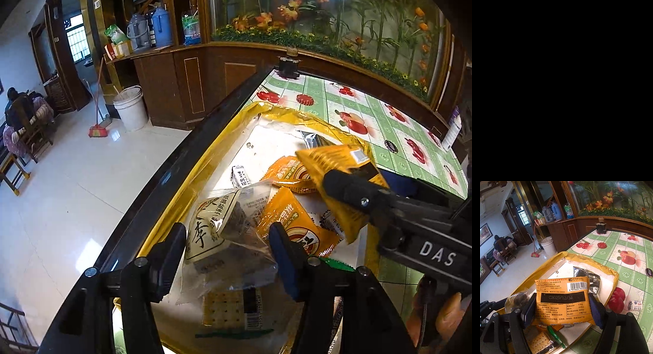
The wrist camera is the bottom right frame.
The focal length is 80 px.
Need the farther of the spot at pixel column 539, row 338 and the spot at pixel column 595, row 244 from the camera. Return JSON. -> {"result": "spot at pixel column 595, row 244"}
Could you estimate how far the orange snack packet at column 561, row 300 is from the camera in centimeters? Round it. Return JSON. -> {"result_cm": 10}
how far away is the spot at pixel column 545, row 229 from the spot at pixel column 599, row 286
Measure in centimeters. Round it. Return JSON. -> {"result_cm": 200}
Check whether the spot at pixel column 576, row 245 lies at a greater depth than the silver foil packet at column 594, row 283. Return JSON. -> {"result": true}
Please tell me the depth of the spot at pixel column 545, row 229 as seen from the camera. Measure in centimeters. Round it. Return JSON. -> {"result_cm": 181}
